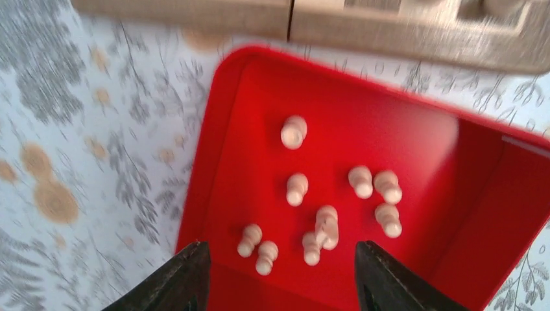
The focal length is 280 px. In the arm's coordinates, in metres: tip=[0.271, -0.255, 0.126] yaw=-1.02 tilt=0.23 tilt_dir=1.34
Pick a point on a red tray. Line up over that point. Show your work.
Red tray: at (470, 164)
Where the gripper would land: (307, 158)
Error right in the picture ≈ 0.110 m
Error up in the picture ≈ -0.002 m
Picture right, in the arm's axes = (cos(yaw), sin(yaw)) = (cos(-1.02), sin(-1.02)) = (0.523, -0.852)
Picture up, in the arm's axes = (-sin(yaw), cos(yaw)) = (0.852, 0.523)
Move = error right × picture right + error up × picture up = 0.110 × (0.523, -0.852) + (-0.002) × (0.852, 0.523) = (0.056, -0.095) m
Target = tip + move = (0.271, -0.255) + (0.056, -0.095) = (0.327, -0.350) m
Length of the move = √(0.056² + (-0.095)²) = 0.110 m
Lined up before moving (within 0.02 m)? 0.110 ≥ 0.02, so no
